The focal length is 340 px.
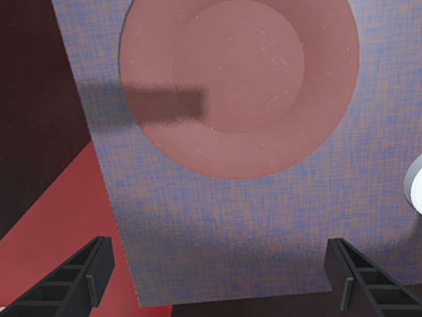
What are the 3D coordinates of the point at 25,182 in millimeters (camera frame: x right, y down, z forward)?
(-439, 56, 815)

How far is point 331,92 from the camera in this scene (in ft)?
1.12

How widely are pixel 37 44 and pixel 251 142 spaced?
0.81 meters

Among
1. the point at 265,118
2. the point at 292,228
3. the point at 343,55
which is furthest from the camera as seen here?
the point at 292,228

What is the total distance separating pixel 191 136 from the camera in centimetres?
36.9

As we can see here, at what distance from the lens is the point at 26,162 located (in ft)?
2.71

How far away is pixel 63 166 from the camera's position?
1004 millimetres

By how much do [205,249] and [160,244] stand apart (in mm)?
58

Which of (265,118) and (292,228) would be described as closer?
(265,118)

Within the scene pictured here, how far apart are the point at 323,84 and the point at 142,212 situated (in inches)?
10.02

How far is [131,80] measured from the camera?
0.34 meters

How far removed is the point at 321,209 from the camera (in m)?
0.42

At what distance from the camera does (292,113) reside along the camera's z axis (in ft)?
1.18

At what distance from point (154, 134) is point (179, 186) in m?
0.08

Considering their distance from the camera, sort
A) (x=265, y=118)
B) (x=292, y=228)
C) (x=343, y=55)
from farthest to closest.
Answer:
(x=292, y=228)
(x=265, y=118)
(x=343, y=55)

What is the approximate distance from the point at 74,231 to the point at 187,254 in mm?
1283

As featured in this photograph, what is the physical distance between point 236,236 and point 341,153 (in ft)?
0.53

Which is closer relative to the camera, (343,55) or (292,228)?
(343,55)

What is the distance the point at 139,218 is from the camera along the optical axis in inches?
16.76

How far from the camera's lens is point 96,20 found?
331mm

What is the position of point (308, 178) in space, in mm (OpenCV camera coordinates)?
(114, 23, 399)

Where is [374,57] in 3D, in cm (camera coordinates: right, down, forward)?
(16.4, -10.1, 34.0)
